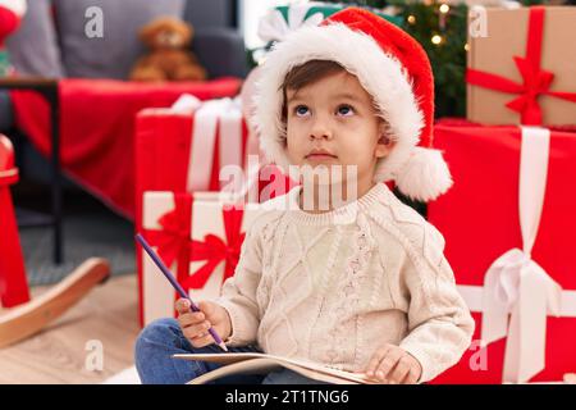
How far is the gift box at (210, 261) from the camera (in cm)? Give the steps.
Edges: (146, 191), (146, 323)
Real span ≈ 18.5 cm
Span in pixels = 323 - 191 = 132 px
Focal length ≈ 1490 px
Distance from the camera = focal length * real span / span in pixels = 1490 * 18.5 / 132 = 208.8 cm
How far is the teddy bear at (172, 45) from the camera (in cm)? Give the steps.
Edges: (129, 74), (206, 74)
Real span ≈ 25.1 cm
Span in pixels = 206 - 129 = 77 px
Distance from the camera = focal length * real span / span in pixels = 1490 * 25.1 / 77 = 485.7 cm
